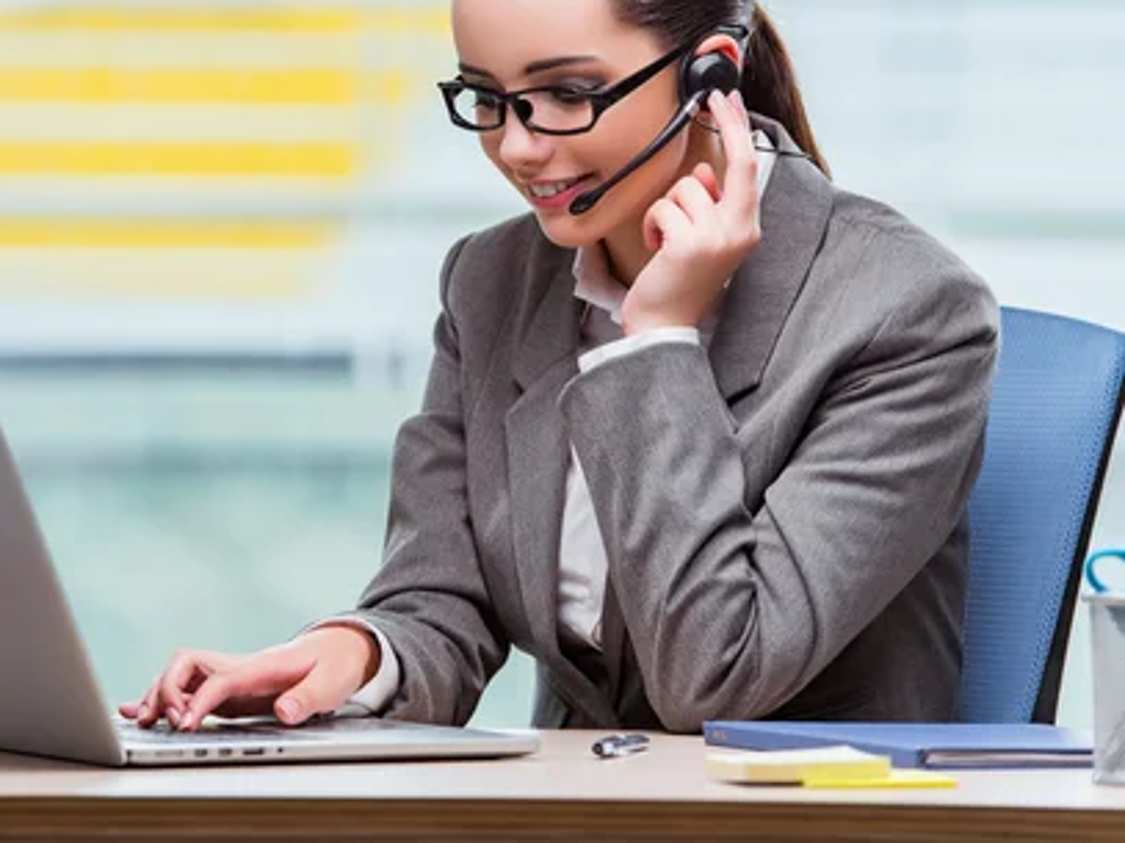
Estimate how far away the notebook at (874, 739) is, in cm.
330.9
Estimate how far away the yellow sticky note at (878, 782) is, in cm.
319.1
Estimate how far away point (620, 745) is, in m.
3.380
